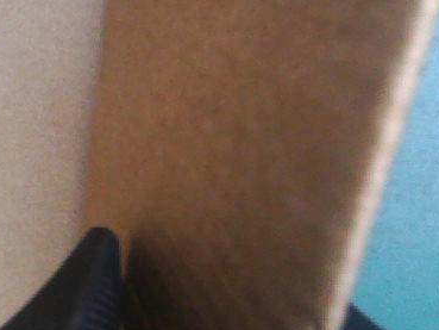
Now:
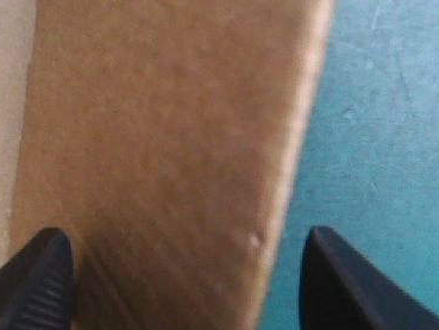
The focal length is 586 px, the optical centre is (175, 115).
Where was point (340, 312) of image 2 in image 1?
on the gripper
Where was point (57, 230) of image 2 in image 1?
on the gripper
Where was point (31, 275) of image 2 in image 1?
on the gripper
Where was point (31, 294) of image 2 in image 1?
on the gripper
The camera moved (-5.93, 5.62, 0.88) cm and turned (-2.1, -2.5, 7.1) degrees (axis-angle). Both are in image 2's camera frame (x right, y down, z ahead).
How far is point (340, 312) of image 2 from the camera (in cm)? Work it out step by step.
In image 1: it moves with the camera, so can't triangulate
Estimated depth: about 9.6 cm
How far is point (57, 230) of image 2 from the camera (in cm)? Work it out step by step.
In image 1: it moves with the camera, so can't triangulate
Estimated depth: about 11.6 cm
